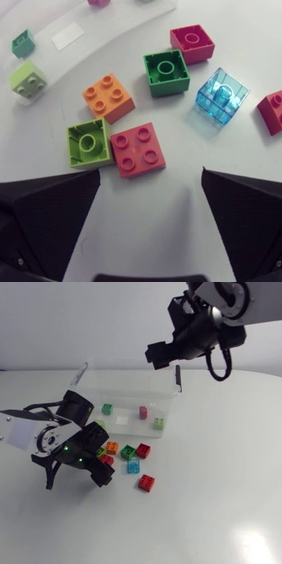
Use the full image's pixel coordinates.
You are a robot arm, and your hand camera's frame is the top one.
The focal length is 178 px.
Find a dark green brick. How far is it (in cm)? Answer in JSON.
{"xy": [165, 72], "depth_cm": 14.5}
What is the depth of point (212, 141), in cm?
13.5
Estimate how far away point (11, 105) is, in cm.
17.0
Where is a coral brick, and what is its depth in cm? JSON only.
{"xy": [138, 149], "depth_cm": 12.0}
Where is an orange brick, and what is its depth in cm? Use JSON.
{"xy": [109, 96], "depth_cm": 13.5}
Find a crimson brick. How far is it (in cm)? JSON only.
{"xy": [193, 42], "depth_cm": 14.2}
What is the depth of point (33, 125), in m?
0.157
